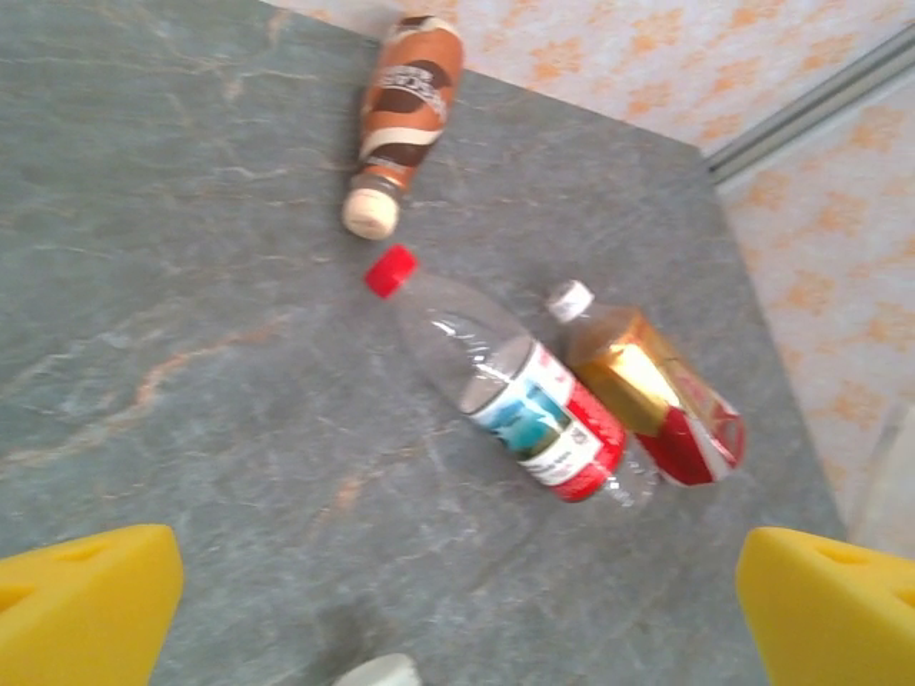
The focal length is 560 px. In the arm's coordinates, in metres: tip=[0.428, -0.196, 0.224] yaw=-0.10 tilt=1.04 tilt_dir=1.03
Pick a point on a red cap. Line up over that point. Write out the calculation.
Red cap: pixel (398, 263)
Spot straight below the gripper: (189, 587)
Gap right in the picture ≈ 0.070 m
Gap up in the picture ≈ 0.170 m
Picture right, in the arm's axes = (cos(yaw), sin(yaw)) = (cos(-0.10), sin(-0.10)) = (0.995, -0.100)
Picture up, in the arm's axes = (-sin(yaw), cos(yaw)) = (0.100, 0.995)
Move = gap right × picture right + gap up × picture up = 0.070 × (0.995, -0.100) + 0.170 × (0.100, 0.995) = (0.087, 0.162) m
Goal = tip + move = (0.428, -0.196) + (0.087, 0.162) = (0.515, -0.034) m
Length of the move = √(0.087² + 0.162²) = 0.184 m
Lined up already (within 0.02 m)? 0.184 ≥ 0.02, so no
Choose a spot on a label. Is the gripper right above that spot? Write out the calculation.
Label: pixel (545, 418)
Spot straight below the gripper: (189, 587)
Gap right in the picture ≈ 0.168 m
Gap up in the picture ≈ 0.093 m
Picture right, in the arm's axes = (cos(yaw), sin(yaw)) = (cos(-0.10), sin(-0.10)) = (0.995, -0.100)
Picture up, in the arm's axes = (-sin(yaw), cos(yaw)) = (0.100, 0.995)
Move = gap right × picture right + gap up × picture up = 0.168 × (0.995, -0.100) + 0.093 × (0.100, 0.995) = (0.176, 0.076) m
Goal = tip + move = (0.428, -0.196) + (0.176, 0.076) = (0.604, -0.120) m
Length of the move = √(0.176² + 0.076²) = 0.192 m
Lined up (within 0.02 m)? 0.192 ≥ 0.02, so no
